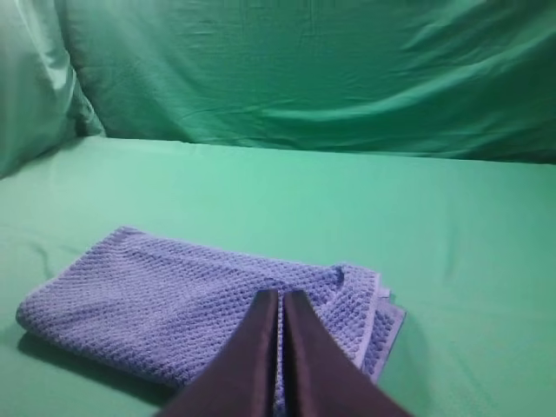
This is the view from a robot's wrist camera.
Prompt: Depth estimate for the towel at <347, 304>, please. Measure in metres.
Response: Approximately 0.486 metres.

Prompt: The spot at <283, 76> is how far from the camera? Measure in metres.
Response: Approximately 0.959 metres.

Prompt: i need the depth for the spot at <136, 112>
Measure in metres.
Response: Approximately 1.155 metres.

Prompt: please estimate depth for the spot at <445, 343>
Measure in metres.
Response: Approximately 0.499 metres.

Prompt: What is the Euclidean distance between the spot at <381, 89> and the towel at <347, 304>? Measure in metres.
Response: Approximately 0.515 metres.

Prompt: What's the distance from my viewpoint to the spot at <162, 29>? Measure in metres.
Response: Approximately 1.024 metres.

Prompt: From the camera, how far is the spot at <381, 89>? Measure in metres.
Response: Approximately 0.888 metres.

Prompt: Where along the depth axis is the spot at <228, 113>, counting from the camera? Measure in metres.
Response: Approximately 1.053 metres.

